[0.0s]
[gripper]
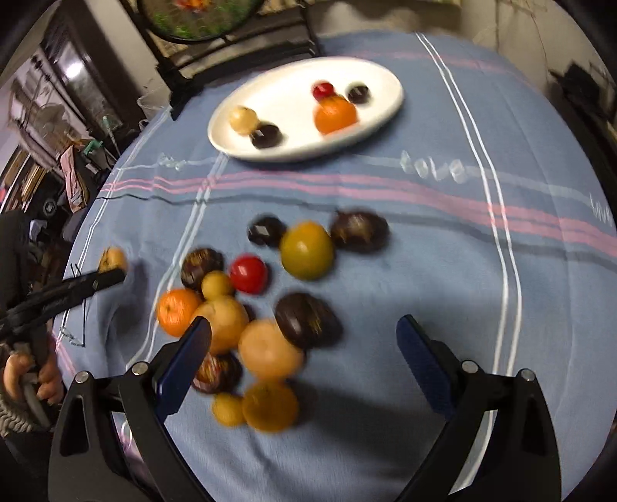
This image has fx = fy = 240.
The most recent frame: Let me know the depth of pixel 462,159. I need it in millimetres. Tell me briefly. Along the camera's viewing axis, pixel 462,159 is 186 mm out.
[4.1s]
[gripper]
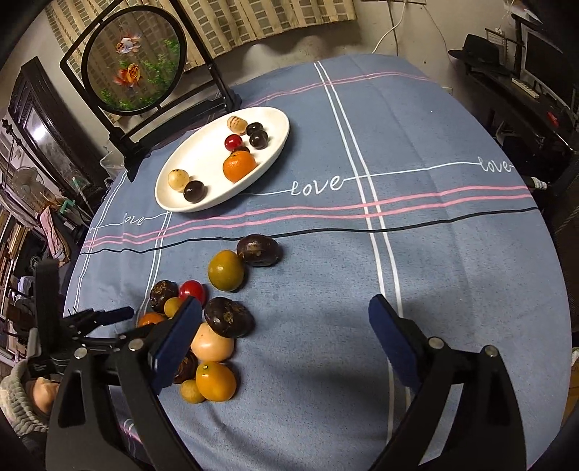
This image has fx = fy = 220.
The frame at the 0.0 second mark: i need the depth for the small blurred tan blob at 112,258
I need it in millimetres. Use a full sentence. The small blurred tan blob at 112,258 sits 193 mm from the camera.
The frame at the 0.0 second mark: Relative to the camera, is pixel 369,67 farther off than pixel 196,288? yes
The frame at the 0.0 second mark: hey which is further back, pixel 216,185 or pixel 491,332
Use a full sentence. Between pixel 491,332 and pixel 216,185, the one that lies farther from the camera is pixel 216,185.
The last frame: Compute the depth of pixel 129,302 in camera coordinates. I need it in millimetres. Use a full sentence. From where the picture was taken, pixel 129,302 is about 270 mm away.
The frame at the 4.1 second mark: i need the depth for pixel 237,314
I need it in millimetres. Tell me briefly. The photo places pixel 237,314 at a depth of 185 mm.
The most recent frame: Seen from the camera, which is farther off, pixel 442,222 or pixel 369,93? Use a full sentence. Checking pixel 442,222 against pixel 369,93, the farther from the camera turns out to be pixel 369,93.
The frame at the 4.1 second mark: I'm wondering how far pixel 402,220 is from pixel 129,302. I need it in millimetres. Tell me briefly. Straight-line distance, pixel 129,302 to pixel 402,220: 384 mm.
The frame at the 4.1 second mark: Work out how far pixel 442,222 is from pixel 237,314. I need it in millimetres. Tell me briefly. The distance from pixel 442,222 to pixel 237,314 is 213 mm.
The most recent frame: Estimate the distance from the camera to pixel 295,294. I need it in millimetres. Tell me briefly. Pixel 295,294 appears at a camera distance of 205 mm.
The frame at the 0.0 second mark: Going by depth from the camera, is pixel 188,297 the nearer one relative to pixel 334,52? yes
